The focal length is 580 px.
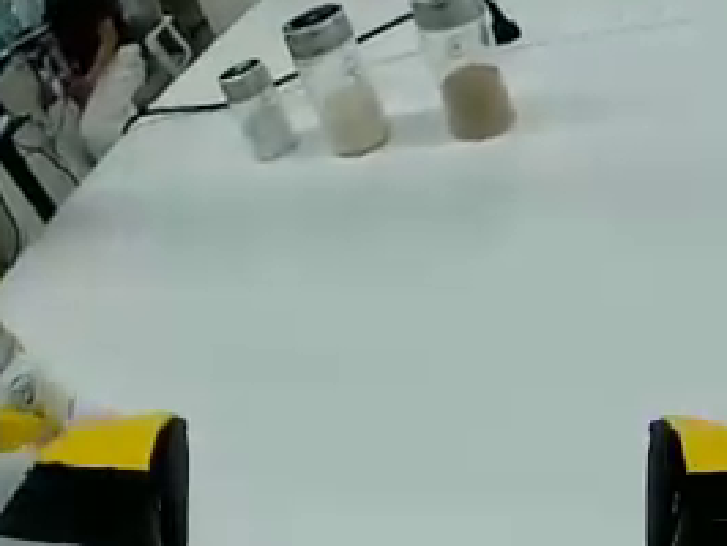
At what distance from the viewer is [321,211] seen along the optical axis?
0.445 m

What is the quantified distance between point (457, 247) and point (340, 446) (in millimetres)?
149

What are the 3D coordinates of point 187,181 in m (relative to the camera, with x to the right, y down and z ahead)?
(-0.183, -0.089, 0.570)

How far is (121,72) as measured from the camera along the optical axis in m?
2.027

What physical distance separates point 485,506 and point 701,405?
10.6 centimetres

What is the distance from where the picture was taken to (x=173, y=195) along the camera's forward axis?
0.559 metres

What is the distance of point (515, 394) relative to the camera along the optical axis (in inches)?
10.69

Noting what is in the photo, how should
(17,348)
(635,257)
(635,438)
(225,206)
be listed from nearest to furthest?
(635,438) < (635,257) < (17,348) < (225,206)

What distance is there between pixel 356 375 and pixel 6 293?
0.450 meters

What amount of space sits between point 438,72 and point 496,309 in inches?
7.95

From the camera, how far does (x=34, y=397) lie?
35.3 centimetres

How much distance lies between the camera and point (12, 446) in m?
0.313

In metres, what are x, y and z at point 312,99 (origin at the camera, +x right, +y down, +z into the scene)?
(-0.044, -0.143, 0.462)

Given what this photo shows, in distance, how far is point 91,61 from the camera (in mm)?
1983

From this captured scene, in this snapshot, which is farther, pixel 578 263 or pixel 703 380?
pixel 578 263

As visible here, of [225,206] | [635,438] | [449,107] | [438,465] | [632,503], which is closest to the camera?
[632,503]

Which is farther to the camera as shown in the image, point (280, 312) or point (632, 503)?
point (280, 312)

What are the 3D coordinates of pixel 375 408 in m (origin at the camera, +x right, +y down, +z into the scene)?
(0.006, 0.071, 0.297)

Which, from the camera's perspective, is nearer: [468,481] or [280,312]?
[468,481]

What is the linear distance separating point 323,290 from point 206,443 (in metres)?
0.127

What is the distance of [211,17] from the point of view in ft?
10.526

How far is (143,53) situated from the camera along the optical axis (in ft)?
6.913

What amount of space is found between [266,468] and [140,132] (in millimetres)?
593
